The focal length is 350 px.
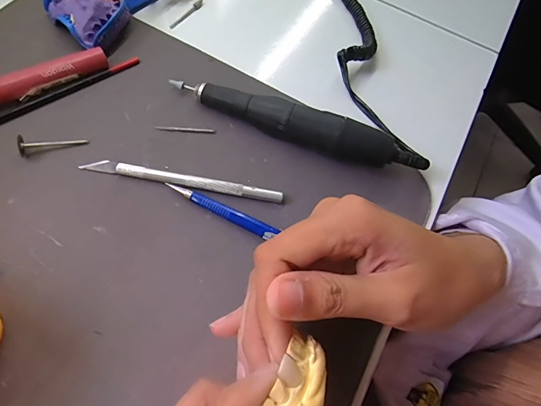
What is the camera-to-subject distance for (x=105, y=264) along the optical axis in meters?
0.215

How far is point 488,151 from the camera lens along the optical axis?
4.377 feet

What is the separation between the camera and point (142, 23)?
29.8cm

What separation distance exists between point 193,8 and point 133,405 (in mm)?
313

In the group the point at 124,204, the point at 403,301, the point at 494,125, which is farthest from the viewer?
the point at 494,125

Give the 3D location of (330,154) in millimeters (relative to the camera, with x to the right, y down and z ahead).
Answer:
(43, -36, 258)

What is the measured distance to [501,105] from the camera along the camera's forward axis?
4.136 ft

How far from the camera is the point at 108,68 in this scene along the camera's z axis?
268mm

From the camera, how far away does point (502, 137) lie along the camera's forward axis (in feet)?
4.262

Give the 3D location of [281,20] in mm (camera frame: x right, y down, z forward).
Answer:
(12, -216, 404)

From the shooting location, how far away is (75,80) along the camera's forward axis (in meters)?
0.259

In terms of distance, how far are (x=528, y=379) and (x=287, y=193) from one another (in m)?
0.185

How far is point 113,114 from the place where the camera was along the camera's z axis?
0.256 metres

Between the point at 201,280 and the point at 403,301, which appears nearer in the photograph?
the point at 403,301

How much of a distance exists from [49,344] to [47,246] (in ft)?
0.185

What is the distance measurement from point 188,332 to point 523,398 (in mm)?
202

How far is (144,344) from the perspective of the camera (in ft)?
0.662

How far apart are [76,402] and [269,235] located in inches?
5.44

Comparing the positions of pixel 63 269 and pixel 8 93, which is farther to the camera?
pixel 8 93

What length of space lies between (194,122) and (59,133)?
0.321 ft

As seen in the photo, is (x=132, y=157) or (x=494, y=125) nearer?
(x=132, y=157)

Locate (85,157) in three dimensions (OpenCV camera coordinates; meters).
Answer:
(-0.131, -0.032, 0.239)

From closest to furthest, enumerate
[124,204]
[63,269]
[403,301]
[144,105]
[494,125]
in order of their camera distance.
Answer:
[403,301] < [63,269] < [124,204] < [144,105] < [494,125]
